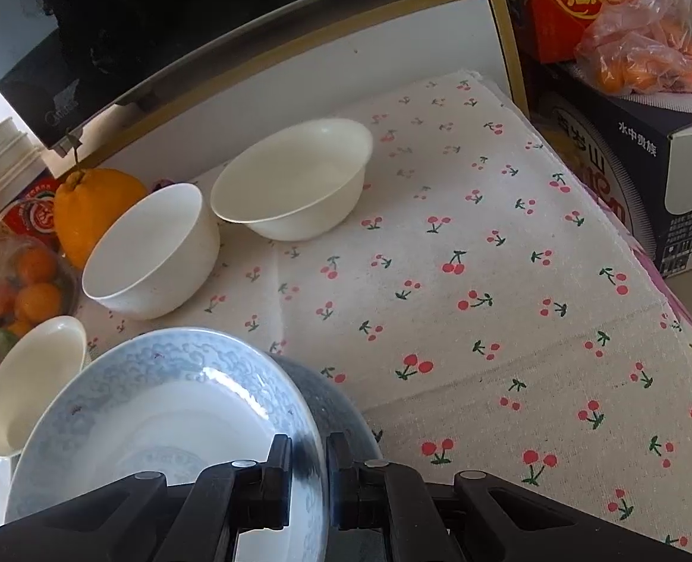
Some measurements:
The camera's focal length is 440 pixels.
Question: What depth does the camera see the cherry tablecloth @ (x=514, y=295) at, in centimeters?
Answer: Roughly 20.6 centimeters from the viewpoint.

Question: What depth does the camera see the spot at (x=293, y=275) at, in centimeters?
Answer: Roughly 27.1 centimeters from the viewpoint.

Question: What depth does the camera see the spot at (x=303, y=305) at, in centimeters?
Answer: Roughly 25.1 centimeters from the viewpoint.

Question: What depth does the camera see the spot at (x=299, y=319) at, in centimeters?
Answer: Roughly 24.6 centimeters from the viewpoint.

